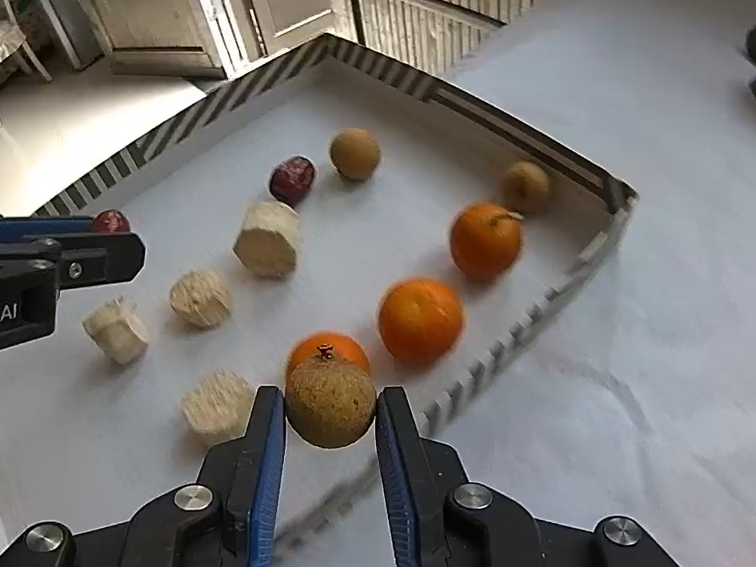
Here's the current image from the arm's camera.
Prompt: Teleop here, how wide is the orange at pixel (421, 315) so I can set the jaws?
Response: roughly 32 millimetres

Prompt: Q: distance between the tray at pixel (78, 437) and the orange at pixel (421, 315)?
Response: roughly 164 millimetres

